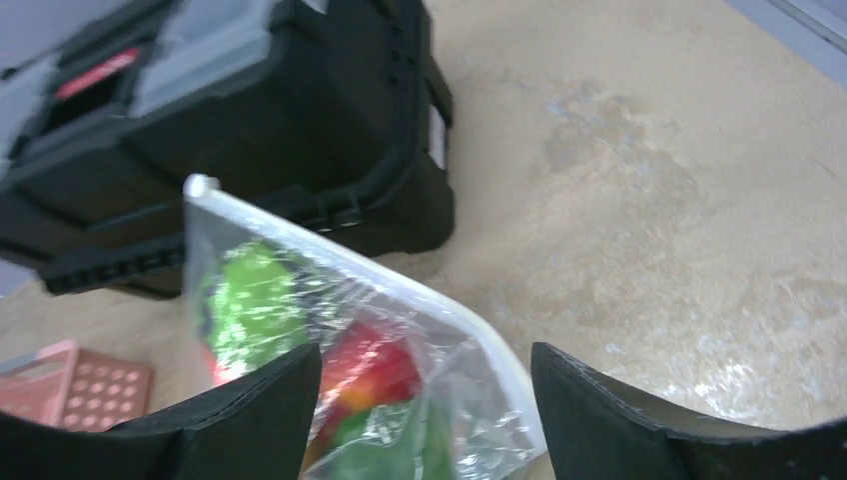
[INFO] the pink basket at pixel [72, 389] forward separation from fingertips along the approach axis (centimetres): 12.1
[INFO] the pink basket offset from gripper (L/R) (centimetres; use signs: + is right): -32.2
